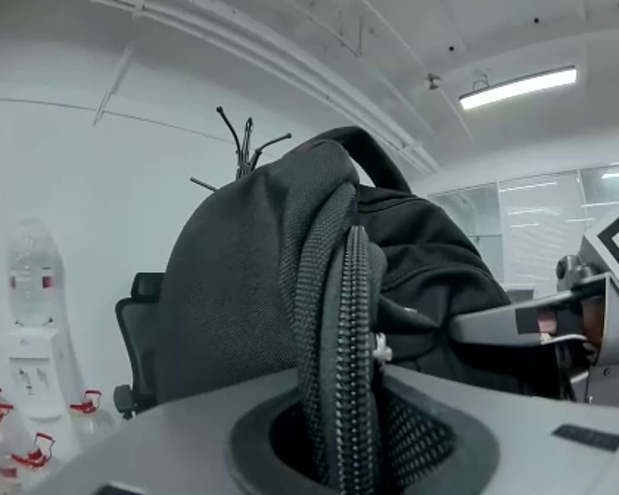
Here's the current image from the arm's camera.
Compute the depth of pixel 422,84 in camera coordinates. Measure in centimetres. 217.8 cm
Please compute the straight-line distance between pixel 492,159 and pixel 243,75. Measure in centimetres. 315.9 cm
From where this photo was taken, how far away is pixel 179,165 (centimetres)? 141.6 cm
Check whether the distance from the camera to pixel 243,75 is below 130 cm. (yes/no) No
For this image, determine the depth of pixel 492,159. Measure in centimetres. 230.3 cm
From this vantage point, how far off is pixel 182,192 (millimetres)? 1426 mm
